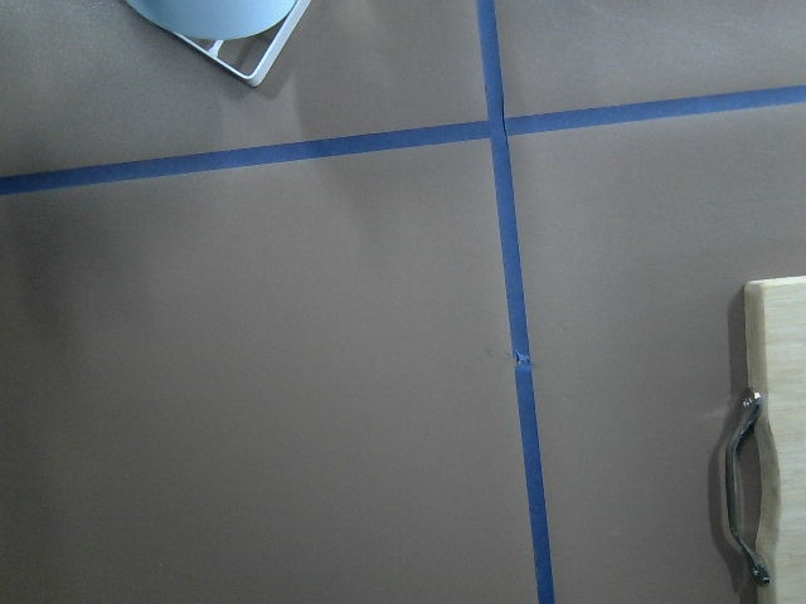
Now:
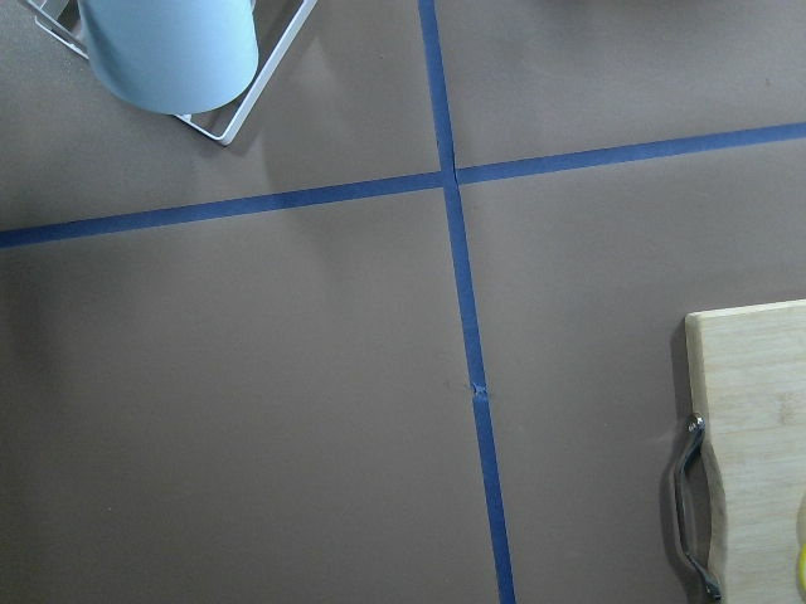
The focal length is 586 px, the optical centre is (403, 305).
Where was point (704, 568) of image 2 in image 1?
[752, 549]
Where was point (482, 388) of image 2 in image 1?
[526, 356]
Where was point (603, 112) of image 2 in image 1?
[667, 60]
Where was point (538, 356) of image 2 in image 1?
[586, 324]
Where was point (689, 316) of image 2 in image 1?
[750, 284]
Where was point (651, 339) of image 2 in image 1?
[708, 308]
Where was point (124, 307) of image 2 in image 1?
[142, 262]
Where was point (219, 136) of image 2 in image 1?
[248, 75]
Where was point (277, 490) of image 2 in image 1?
[305, 459]
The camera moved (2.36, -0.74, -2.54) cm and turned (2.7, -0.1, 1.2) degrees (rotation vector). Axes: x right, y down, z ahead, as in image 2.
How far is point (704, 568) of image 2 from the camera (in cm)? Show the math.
Match in image 1: (752, 549)
Lens distortion: small
Without the rotation = (752, 549) rotated by (-2.7, 0.1, -1.2) degrees = (766, 575)
Parallax in x = 766 - 704 = 62 px
Pixels from centre = 766 - 403 = 363 px
Depth = (focal length * move right - pixels from centre * move ahead) / parallax = (586 * 2.36 - 363 * (-2.54)) / 62 = (1382.96 - (-922.02)) / 62 = 2304.98 / 62 = 37.2 cm
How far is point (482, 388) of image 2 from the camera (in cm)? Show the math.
Match in image 1: (526, 356)
Lens distortion: small
Without the rotation = (526, 356) rotated by (-2.7, 0.1, -1.2) degrees = (529, 381)
Parallax in x = 529 - 482 = 47 px
Pixels from centre = 529 - 403 = 126 px
Depth = (focal length * move right - pixels from centre * move ahead) / parallax = (586 * 2.36 - 126 * (-2.54)) / 47 = (1382.96 - (-320.04)) / 47 = 1703 / 47 = 36.2 cm
